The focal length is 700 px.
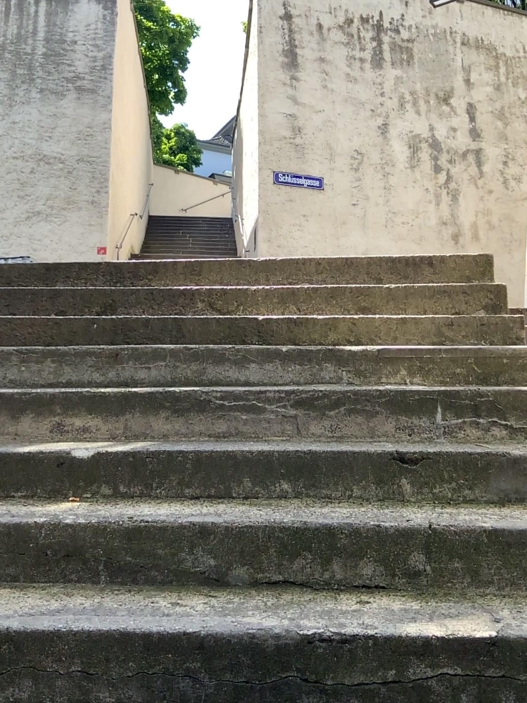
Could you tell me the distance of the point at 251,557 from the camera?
5.78ft

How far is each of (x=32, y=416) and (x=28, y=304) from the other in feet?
3.81

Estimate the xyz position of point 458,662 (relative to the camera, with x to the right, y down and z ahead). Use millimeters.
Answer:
(386, 614, 1411)

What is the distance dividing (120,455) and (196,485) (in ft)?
0.89

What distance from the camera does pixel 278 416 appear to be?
7.66 ft

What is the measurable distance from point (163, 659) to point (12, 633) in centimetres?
32

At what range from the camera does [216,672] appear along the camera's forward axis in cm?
144

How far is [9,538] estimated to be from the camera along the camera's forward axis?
1.82 m

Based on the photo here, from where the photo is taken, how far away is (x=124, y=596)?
5.36 ft

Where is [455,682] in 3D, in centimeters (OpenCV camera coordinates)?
(38, 65, 141)

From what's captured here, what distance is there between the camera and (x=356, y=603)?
5.21 ft

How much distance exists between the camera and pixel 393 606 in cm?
156

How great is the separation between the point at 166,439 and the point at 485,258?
1.92 meters

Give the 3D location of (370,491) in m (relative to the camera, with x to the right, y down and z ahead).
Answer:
(0.30, 0.39, 1.98)

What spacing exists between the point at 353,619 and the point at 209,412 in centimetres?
103

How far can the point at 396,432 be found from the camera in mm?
2212

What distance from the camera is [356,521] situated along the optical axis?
1.85 metres
